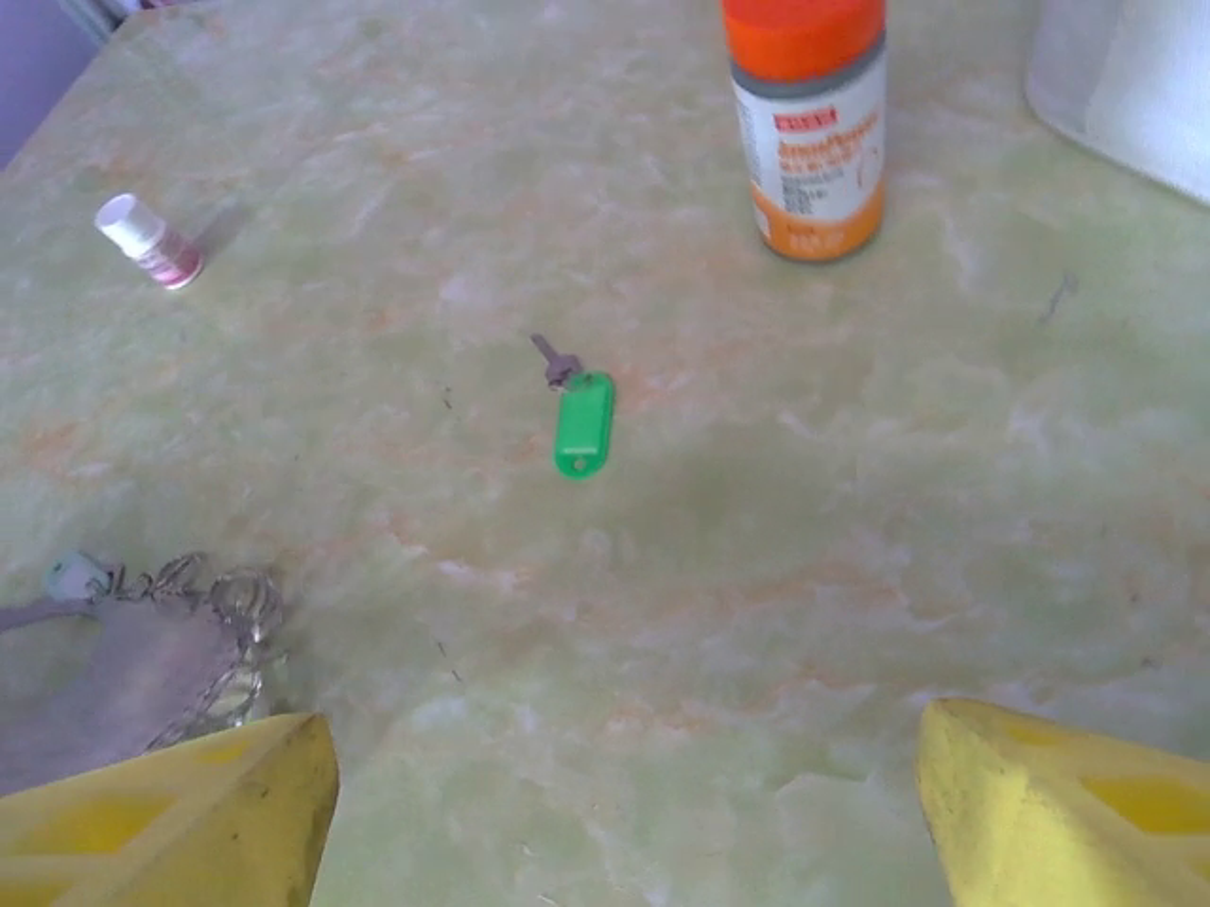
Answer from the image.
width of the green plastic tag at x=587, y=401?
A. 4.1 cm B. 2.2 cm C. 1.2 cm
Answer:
B
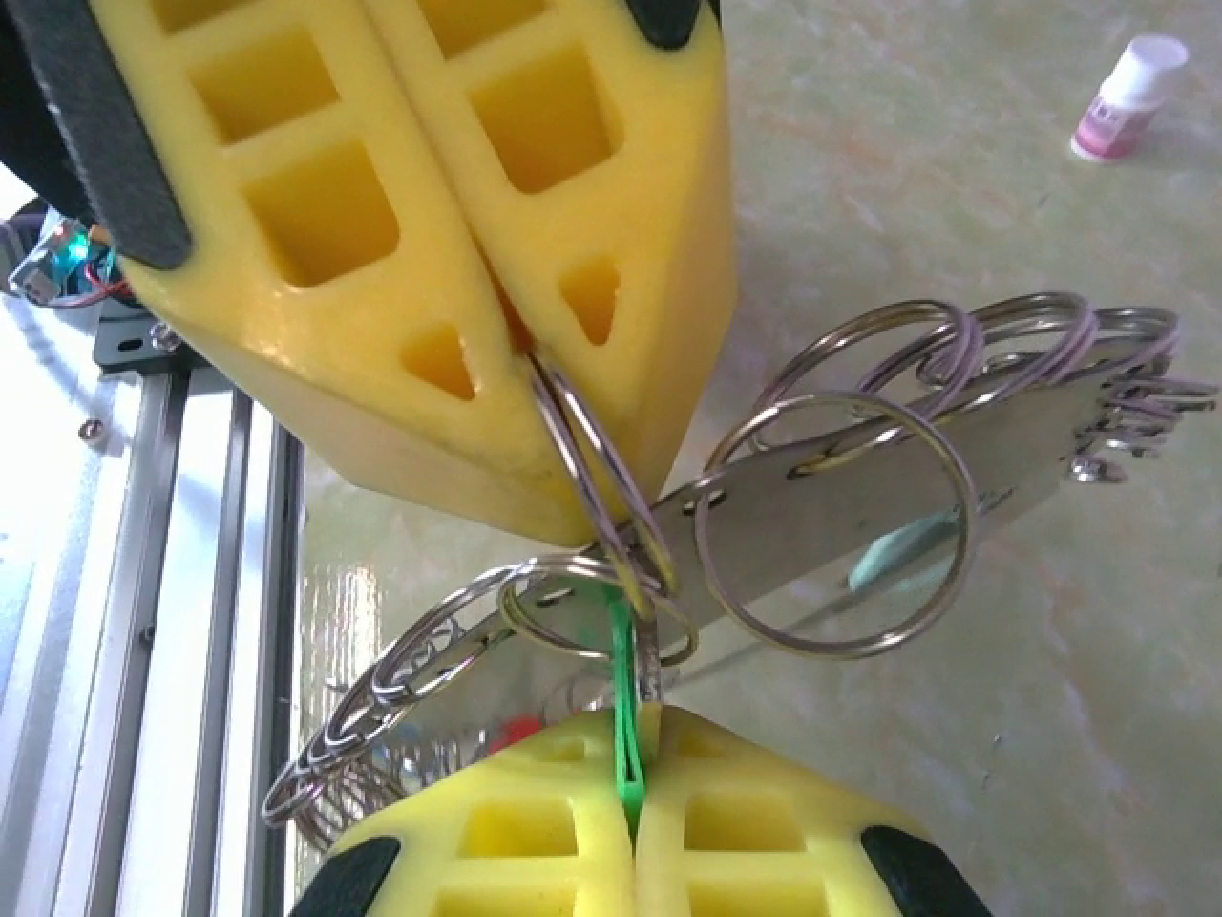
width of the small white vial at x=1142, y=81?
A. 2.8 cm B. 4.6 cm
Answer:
A
